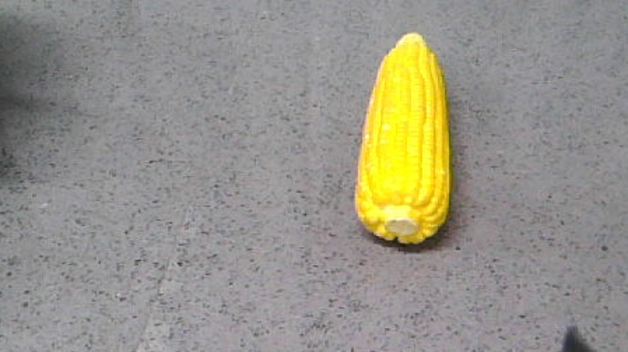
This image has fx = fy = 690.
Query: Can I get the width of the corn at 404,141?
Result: That'd be about 5.1 cm.
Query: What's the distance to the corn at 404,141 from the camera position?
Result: The depth is 37.6 cm.
